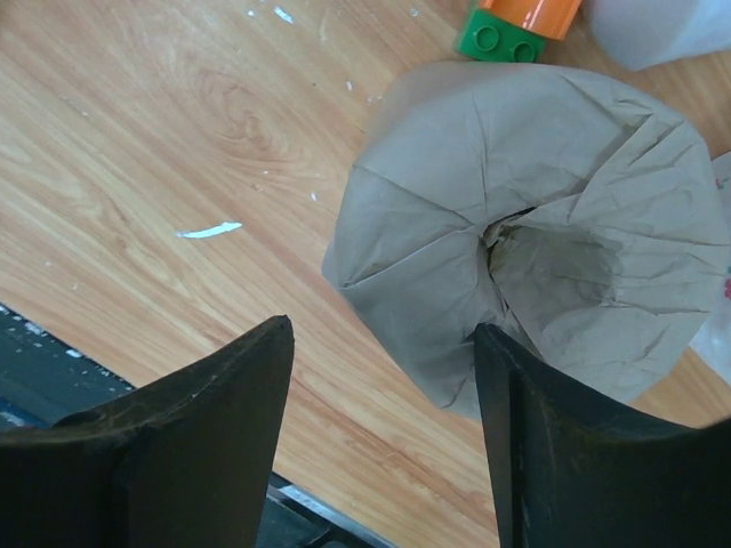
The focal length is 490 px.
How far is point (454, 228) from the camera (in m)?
0.120
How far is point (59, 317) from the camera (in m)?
0.262
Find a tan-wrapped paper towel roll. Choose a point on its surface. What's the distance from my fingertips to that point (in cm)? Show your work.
Where the fingertips would meet: pixel (380, 330), depth ≈ 14.9 cm
Tan-wrapped paper towel roll: pixel (531, 223), depth ≈ 12.1 cm
Forward = object depth − fingertip depth = 12.1 − 14.9 = -2.8 cm
Right of the fingertips ≈ 3.8 cm
Down from the fingertips ≈ -3.0 cm
Straight-line distance = √(forward² + right² + down²) = √((-2.8)² + 3.8² + (-3.0)²) = 5.6 cm
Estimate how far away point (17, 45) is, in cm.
20.3
